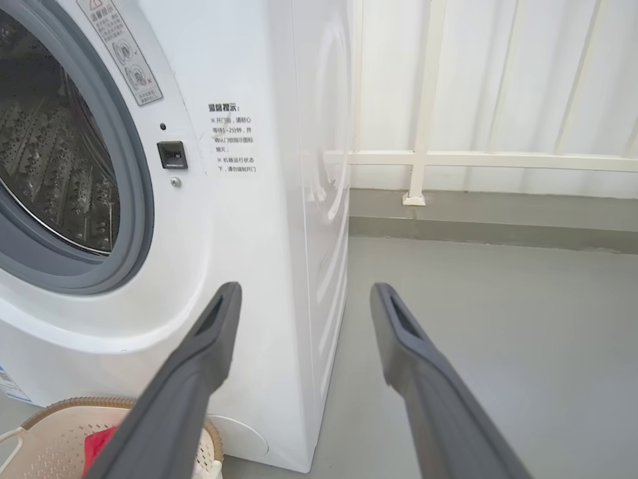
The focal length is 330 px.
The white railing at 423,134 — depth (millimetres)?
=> Somewhere near 1074 millimetres.
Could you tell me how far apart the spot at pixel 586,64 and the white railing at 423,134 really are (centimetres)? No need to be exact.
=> roughly 45 centimetres
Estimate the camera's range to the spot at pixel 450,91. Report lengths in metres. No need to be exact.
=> It's about 1.06 metres away.
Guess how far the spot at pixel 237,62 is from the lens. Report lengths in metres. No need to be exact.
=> It's roughly 0.20 metres from the lens.
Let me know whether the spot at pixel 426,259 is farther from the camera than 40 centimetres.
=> yes
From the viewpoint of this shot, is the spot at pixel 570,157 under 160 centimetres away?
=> yes
